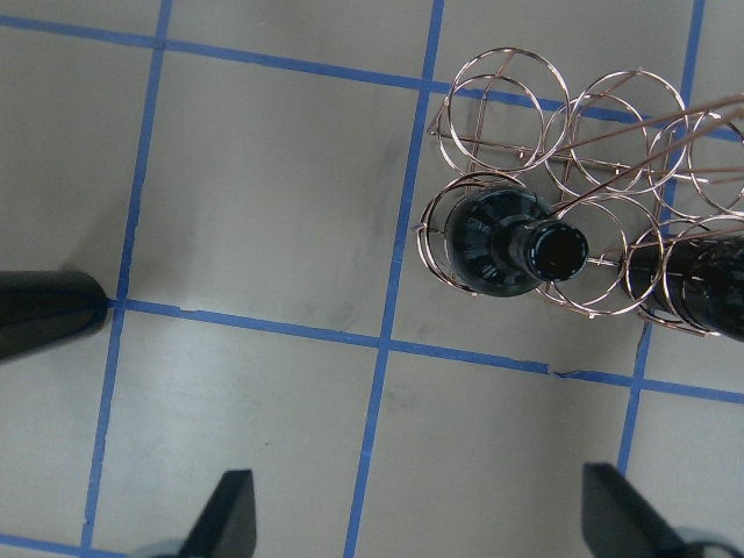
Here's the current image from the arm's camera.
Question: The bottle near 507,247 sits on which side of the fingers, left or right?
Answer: Horizontally, the bottle near 507,247 is offset from the gripper to the right.

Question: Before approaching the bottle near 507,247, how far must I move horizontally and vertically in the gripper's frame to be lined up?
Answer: In the gripper's own frame, pointing the fingers straight at the bottle near 507,247 calls for a shift of 0.060 m right and 0.063 m up.

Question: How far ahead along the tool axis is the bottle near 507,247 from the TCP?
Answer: Projected onto the approach axis, the distance from the fingertips to the bottle near 507,247 comes to 0.141 m.

